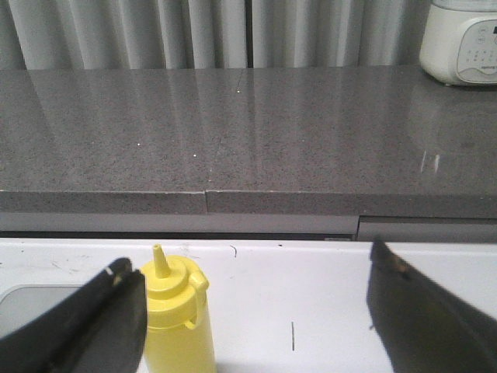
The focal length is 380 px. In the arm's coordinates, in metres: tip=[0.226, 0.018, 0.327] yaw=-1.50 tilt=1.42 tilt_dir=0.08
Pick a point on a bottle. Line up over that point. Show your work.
Bottle: pixel (178, 342)
Where the gripper would land: below the picture
Offset right in the picture ≈ -0.073 m
Offset up in the picture ≈ 0.118 m
Picture right, in the arm's axes = (cos(yaw), sin(yaw)) = (cos(-1.50), sin(-1.50)) = (0.071, -0.997)
Picture up, in the arm's axes = (-sin(yaw), cos(yaw)) = (0.997, 0.071)
Move = offset right × picture right + offset up × picture up = -0.073 × (0.071, -0.997) + 0.118 × (0.997, 0.071) = (0.112, 0.081) m
Target = tip + move = (0.226, 0.018) + (0.112, 0.081) = (0.338, 0.099) m
Length of the move = √(0.112² + 0.081²) = 0.138 m
Lined up before moving (within 0.02 m)? 0.138 ≥ 0.02, so no
